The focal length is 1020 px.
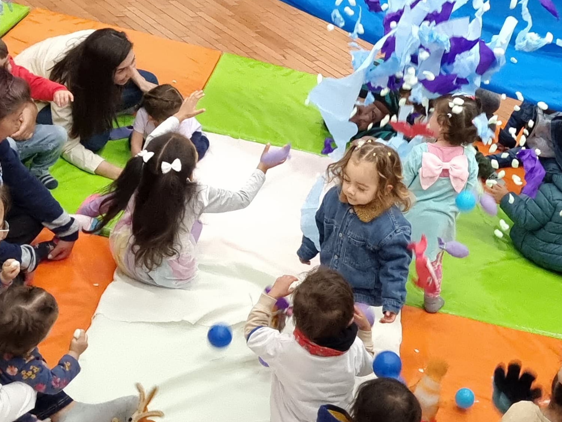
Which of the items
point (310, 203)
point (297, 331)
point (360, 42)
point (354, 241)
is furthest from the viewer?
point (360, 42)

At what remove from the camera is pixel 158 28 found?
16.4 ft

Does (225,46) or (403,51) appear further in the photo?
(225,46)

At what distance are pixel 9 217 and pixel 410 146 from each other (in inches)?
48.9

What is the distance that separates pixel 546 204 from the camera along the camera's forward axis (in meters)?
3.53

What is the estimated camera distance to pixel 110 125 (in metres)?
3.65

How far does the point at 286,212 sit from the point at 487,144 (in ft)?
3.20

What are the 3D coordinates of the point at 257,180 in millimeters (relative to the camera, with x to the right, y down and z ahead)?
(-70, -95, 3124)

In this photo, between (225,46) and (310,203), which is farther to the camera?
(225,46)

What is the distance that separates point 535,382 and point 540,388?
10cm

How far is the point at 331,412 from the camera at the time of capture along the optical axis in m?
2.28

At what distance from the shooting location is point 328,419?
2236 millimetres

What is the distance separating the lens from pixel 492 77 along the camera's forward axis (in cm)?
363

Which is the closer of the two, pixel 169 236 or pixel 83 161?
pixel 169 236

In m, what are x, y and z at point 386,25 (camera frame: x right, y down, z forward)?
(0.36, -0.64, 3.45)

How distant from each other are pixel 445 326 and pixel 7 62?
1.61 metres

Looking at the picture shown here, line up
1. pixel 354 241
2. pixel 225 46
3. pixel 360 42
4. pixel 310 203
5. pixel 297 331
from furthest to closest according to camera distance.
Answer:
pixel 225 46, pixel 360 42, pixel 310 203, pixel 354 241, pixel 297 331

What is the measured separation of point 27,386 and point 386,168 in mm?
1097

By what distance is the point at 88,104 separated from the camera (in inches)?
139

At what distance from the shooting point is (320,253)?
3.03 m

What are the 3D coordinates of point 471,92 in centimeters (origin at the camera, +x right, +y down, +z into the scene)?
(65, -40, 341)

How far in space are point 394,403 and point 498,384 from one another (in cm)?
57

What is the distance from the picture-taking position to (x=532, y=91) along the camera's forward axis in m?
3.68
